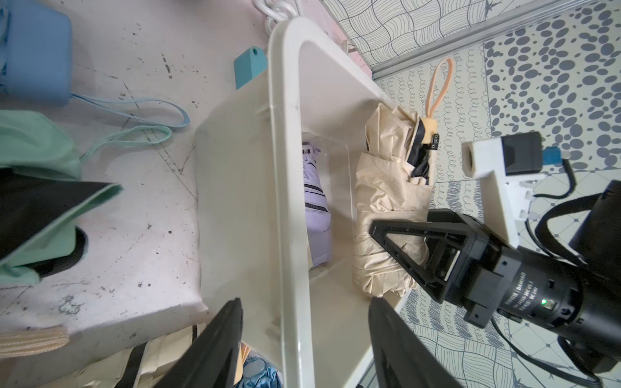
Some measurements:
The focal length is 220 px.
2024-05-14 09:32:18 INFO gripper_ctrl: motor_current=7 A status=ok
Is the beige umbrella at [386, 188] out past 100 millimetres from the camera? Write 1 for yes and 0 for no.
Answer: 1
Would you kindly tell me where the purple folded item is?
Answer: The purple folded item is inside the white bin.
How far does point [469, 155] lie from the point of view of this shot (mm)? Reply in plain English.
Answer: The camera is 195 millimetres from point [469, 155].
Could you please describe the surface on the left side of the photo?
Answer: It is a pale, worn-looking surface with dark scuffs and marks on it.
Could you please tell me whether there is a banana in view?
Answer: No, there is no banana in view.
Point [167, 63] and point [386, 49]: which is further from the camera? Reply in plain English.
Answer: That would be point [386, 49].
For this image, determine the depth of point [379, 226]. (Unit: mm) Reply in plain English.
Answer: Approximately 218 millimetres.
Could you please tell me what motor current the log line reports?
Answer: The log line reports a motor current of 7 A.
